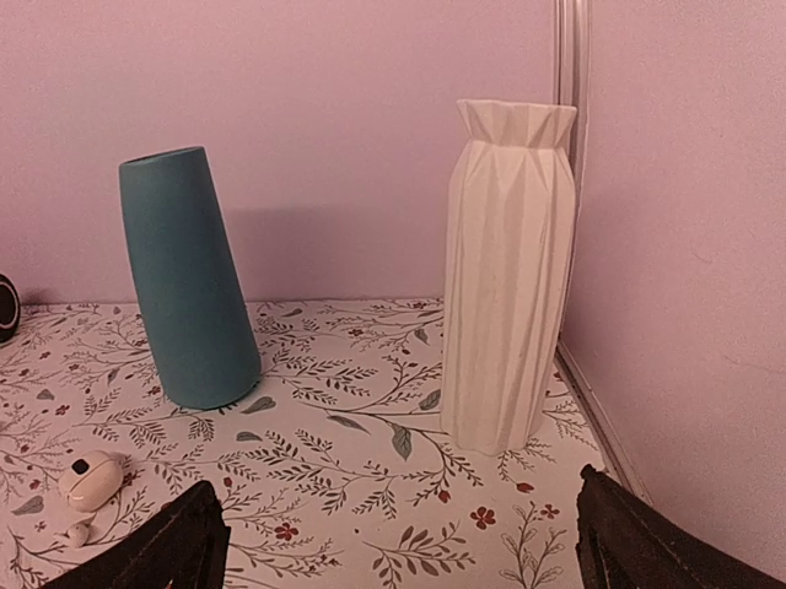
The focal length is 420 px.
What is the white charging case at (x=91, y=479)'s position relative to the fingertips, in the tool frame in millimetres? 219 mm left; 130 mm down; 86 mm forward
